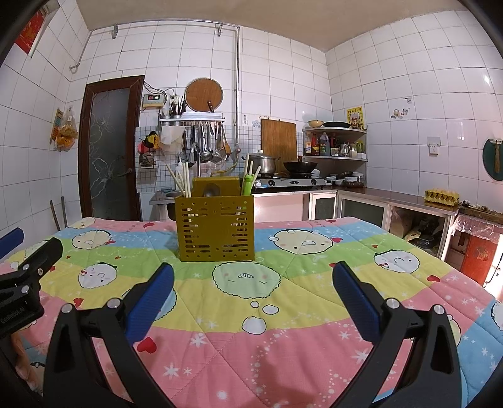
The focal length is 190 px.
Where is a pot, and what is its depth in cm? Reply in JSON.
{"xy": [266, 162], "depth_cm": 151.7}
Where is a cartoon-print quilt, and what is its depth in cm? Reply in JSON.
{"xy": [264, 332], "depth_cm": 18.8}
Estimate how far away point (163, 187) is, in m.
1.606
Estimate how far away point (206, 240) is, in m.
0.363
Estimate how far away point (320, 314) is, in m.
0.209
